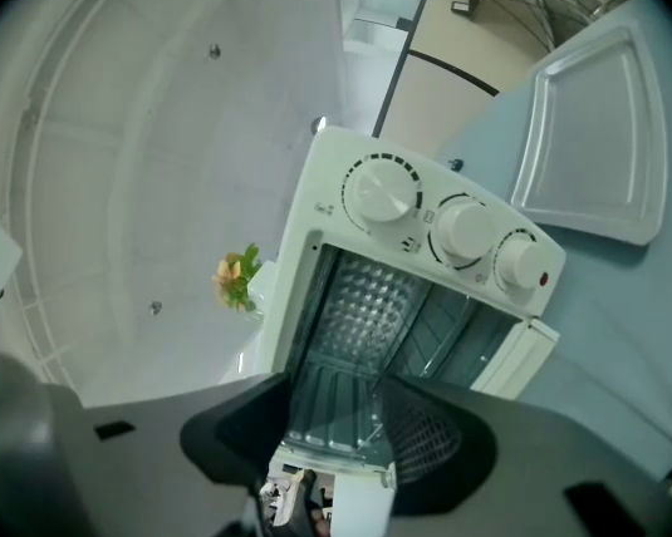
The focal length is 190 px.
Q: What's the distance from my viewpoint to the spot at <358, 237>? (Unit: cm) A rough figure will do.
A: It's about 13 cm away.
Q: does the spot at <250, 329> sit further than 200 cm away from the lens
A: Yes
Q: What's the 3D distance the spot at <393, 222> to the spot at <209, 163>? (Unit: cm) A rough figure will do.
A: Estimated: 353 cm.
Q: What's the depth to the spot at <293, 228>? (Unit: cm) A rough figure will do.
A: Somewhere near 13 cm.
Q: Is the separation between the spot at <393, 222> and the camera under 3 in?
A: No
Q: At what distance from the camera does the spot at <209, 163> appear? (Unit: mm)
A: 2476 mm or so.
